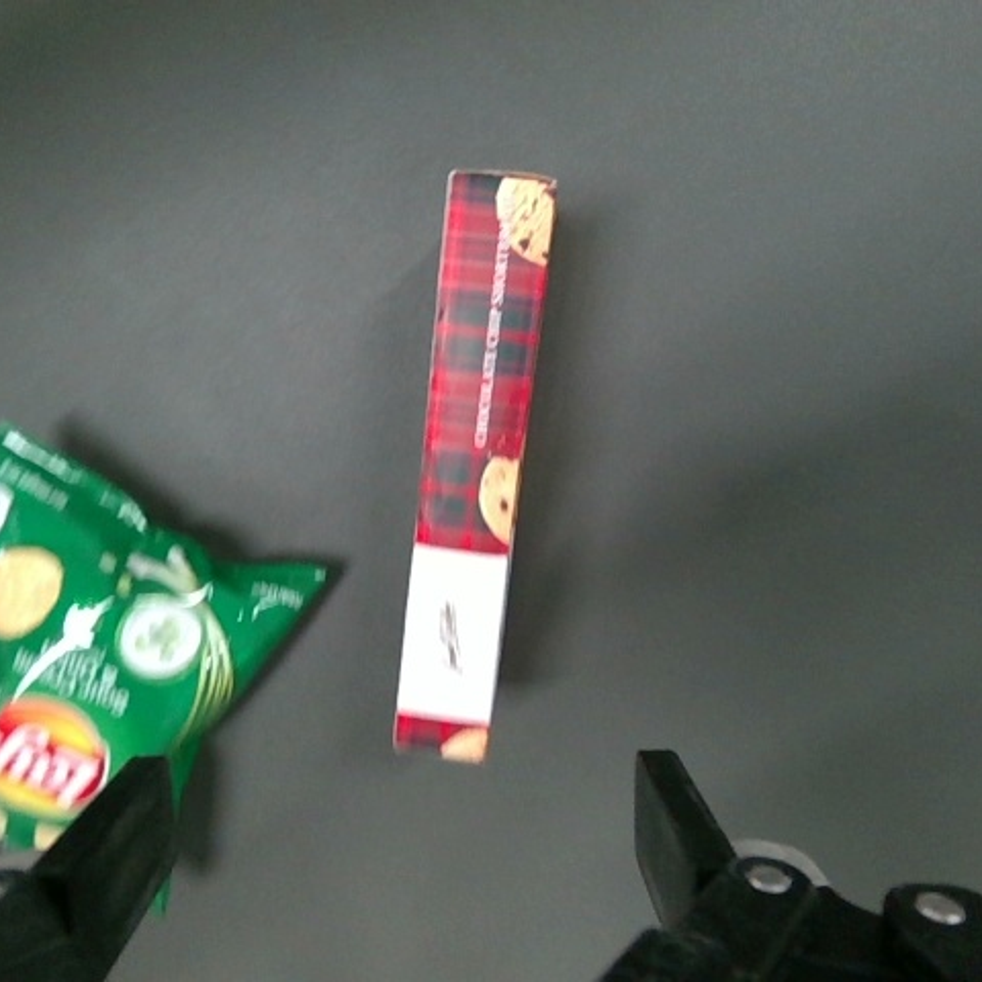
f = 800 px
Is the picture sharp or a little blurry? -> A little blurry
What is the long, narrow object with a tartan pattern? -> A box of chocolate chip shortbread
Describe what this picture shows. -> A narrow red tartan biscuit box and a green Lay's crisp bag lie on a dark grey surface, with black gripper fingers at the bottom corners.
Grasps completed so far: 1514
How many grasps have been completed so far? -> 1514 grasps have been completed so far.
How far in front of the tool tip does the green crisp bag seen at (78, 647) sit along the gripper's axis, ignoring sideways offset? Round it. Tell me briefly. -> Around 19 cm forward.
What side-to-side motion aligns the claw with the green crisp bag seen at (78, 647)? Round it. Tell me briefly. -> Just about 16 cm left.
